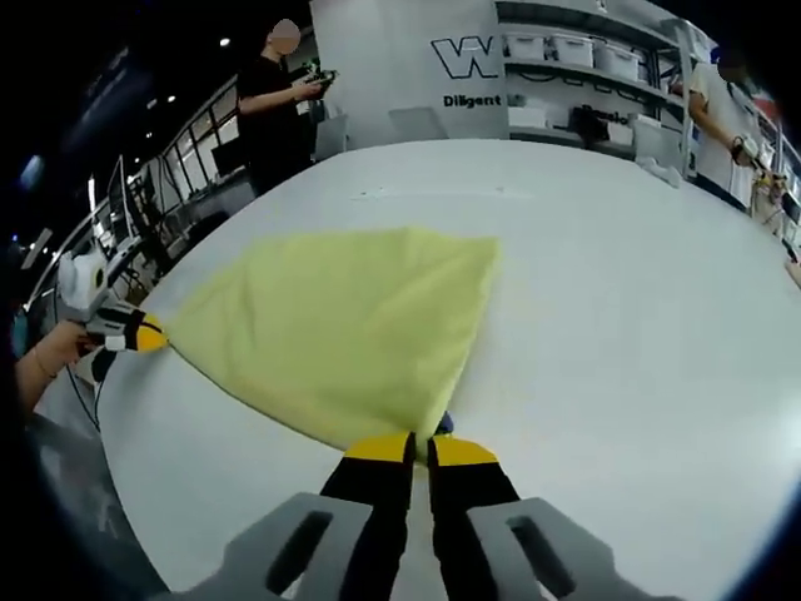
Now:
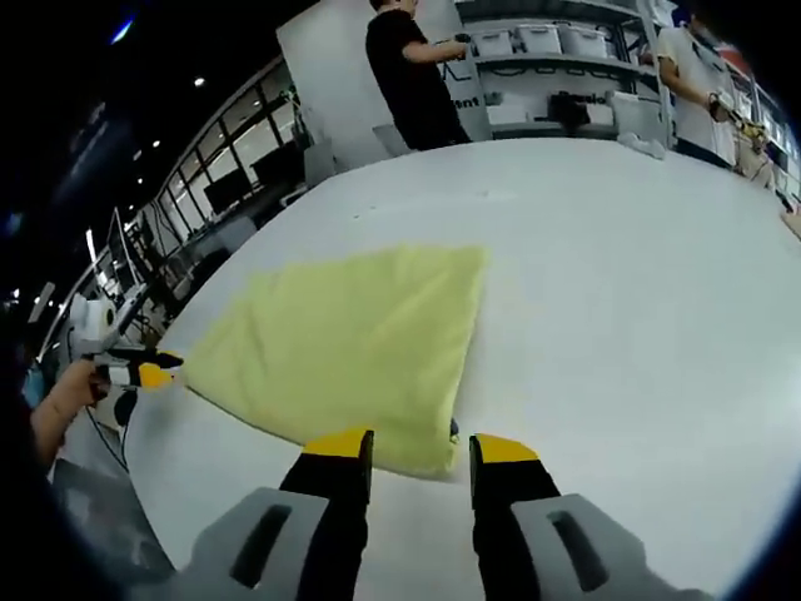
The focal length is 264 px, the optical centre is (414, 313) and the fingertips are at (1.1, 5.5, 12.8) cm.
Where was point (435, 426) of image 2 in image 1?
[427, 417]
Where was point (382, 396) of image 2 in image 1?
[376, 379]
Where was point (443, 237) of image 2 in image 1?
[453, 225]
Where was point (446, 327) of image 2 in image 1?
[452, 315]
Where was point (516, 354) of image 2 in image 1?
[520, 352]
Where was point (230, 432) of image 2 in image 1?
[208, 399]
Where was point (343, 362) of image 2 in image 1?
[335, 339]
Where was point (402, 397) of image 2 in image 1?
[398, 382]
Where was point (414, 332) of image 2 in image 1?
[415, 315]
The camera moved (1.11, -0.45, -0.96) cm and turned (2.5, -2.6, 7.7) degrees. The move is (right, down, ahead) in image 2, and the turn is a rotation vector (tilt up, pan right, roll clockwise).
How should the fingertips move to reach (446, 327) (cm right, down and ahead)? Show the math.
In image 1: (452, 315)
Lens distortion: small
Without the rotation = (452, 315) rotated by (-2.5, 2.6, -7.7) degrees = (465, 321)
Parallax in x = 465 - 446 = 19 px
Pixels from centre = 465 - 414 = 51 px
Depth = (focal length * move right - pixels from centre * move ahead) / parallax = (264 * 1.11 - 51 * (-0.96)) / 19 = (293.04 - (-48.96)) / 19 = 342 / 19 = 18.0 cm
Right of the camera = (x - centre x) * depth / focal length = (446 - 414) * 18.0 / 264 = 2.2 cm
Down from the camera = (y - centre y) * depth / focal length = (327 - 313) * 18.0 / 264 = 1.0 cm
From the fingertips = (right, down, depth) - fingertips = (2.2, 1.0, 18.0) - (1.1, 5.5, 12.8) = (1.1, -4.5, 5.2) cm
Between the fingers? no
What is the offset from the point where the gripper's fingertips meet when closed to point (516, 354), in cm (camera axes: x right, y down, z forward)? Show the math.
In image 1: (520, 352)
Lens distortion: small
Without the rotation = (520, 352) rotated by (-2.5, 2.6, -7.7) degrees = (540, 349)
Parallax in x = 540 - 516 = 24 px
Pixels from centre = 540 - 414 = 126 px
Depth = (focal length * move right - pixels from centre * move ahead) / parallax = (264 * 1.11 - 126 * (-0.96)) / 24 = (293.04 - (-120.96)) / 24 = 414 / 24 = 17.2 cm
Right of the camera: about 7.0 cm
Down from the camera: about 2.8 cm
From the fingertips = (right, down, depth) - fingertips = (7.0, 2.8, 17.2) - (1.1, 5.5, 12.8) = (5.9, -2.7, 4.4) cm
Between the fingers? no
